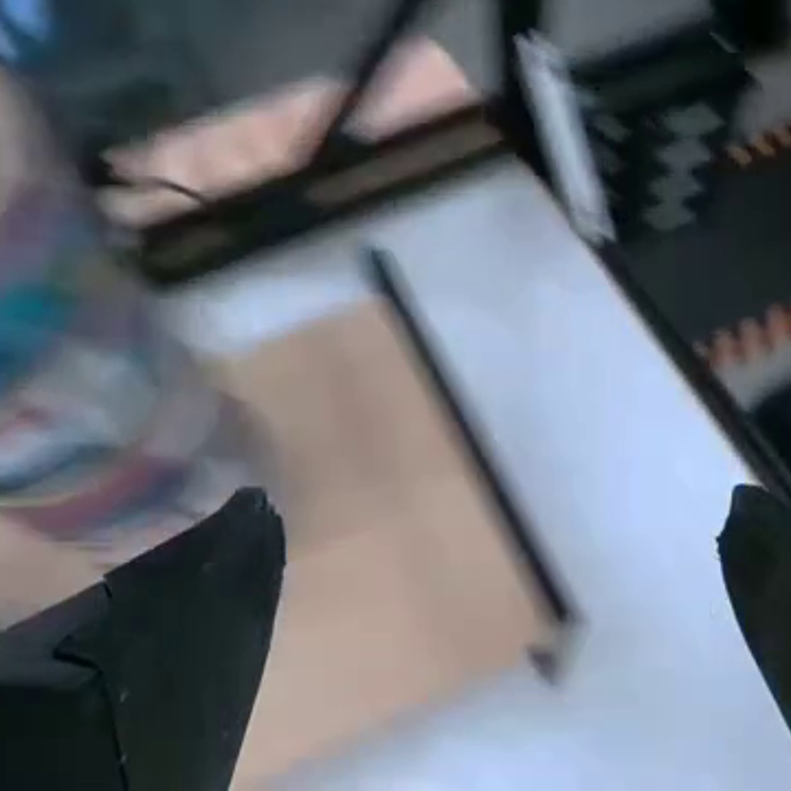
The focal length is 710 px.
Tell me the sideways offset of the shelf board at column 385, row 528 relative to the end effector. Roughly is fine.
Left 3 cm.
